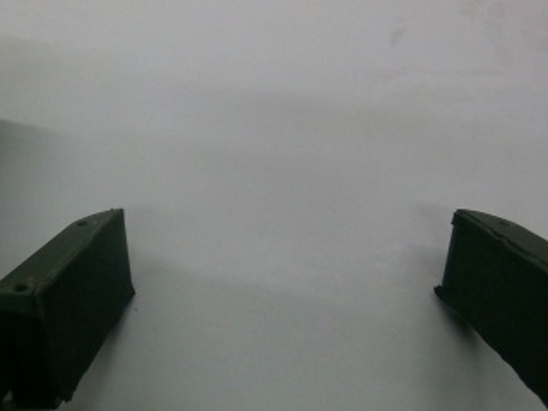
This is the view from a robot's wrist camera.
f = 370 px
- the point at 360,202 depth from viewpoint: 114 millimeters
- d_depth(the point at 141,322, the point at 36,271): 36 millimeters
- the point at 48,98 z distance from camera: 128 millimeters
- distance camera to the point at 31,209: 108 millimeters
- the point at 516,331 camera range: 69 millimeters
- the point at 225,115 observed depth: 127 millimeters
